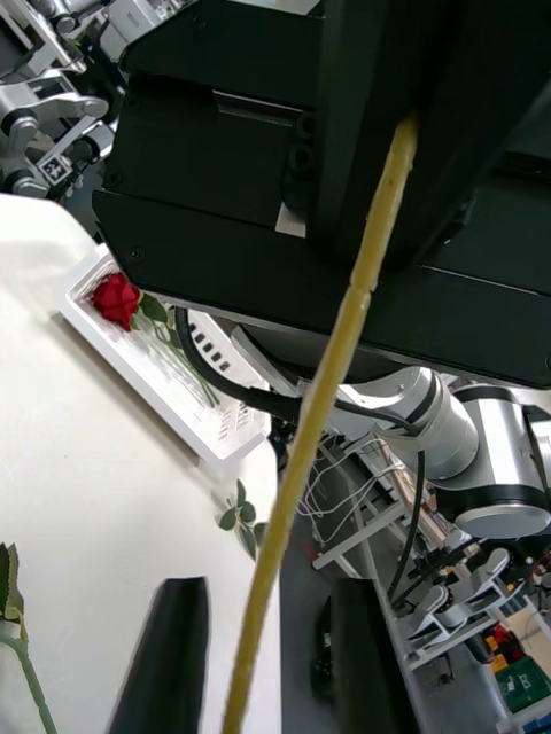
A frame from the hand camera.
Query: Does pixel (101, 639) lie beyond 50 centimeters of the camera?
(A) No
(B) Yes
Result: (A) No
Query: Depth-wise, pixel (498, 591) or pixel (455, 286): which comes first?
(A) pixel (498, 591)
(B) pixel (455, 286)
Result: (B) pixel (455, 286)
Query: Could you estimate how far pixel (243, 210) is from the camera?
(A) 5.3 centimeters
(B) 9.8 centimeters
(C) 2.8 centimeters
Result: (B) 9.8 centimeters
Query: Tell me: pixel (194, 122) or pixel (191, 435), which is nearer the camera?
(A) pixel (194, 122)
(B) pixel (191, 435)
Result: (A) pixel (194, 122)
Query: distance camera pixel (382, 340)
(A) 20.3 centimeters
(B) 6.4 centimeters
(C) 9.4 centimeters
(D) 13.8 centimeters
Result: (C) 9.4 centimeters
